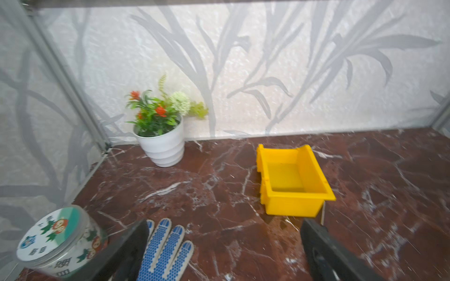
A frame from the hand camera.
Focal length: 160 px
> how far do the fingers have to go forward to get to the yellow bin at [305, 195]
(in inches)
6.0 inches
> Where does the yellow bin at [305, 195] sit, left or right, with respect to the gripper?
right
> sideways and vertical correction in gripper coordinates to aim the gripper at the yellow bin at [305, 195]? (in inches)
right by 5.9 inches and down by 5.0 inches
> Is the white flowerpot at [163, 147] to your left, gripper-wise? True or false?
true
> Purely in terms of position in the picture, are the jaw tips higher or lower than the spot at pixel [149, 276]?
higher
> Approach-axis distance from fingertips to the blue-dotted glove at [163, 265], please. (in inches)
3.7 inches
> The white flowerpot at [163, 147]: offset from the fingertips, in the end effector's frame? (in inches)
left by 5.9 inches, down by 4.3 inches and forward by 11.4 inches
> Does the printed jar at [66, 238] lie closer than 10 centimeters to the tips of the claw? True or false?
false
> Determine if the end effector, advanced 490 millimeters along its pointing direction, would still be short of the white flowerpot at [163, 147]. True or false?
false
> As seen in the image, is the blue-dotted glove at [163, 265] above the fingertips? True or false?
false
